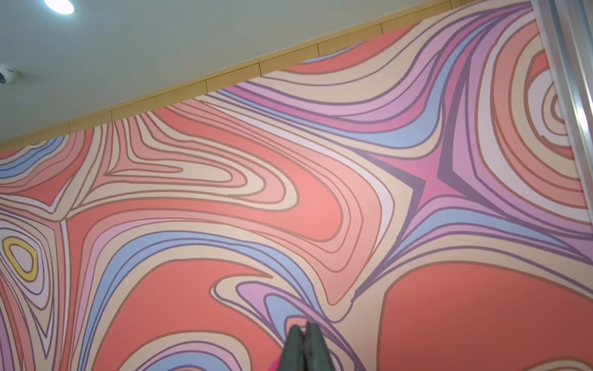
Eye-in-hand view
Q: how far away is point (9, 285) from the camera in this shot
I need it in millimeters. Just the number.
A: 513
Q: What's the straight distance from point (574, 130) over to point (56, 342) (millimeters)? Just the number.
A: 874
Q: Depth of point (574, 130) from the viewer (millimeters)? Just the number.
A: 314
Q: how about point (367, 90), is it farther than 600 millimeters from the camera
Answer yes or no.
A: No.
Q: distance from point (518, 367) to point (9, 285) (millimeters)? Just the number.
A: 868
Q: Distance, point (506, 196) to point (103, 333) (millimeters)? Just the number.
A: 677
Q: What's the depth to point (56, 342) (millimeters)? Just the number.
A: 481
